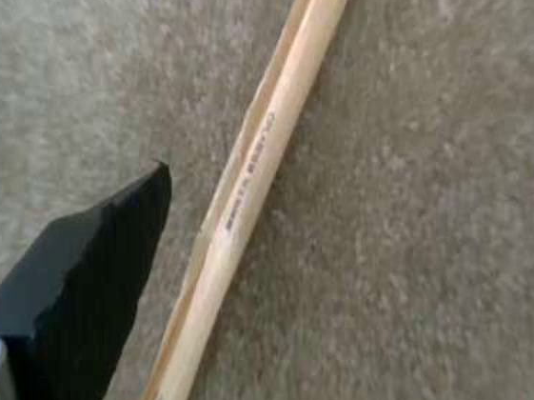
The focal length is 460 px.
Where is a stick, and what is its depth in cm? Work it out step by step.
Position in the image: (196, 316)
Edge pixels: (223, 173), (266, 191)
Size in pixels = sqrt((266 - 223)^2 + (191 - 173)^2) = 47 px
Actual size ≈ 1.4 cm
Distance from the camera = focal length * actual size / size in pixels = 460 * 1.4 / 47 = 13.7 cm
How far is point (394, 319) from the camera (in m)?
0.142
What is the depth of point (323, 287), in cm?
14.5
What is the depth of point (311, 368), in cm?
14.1
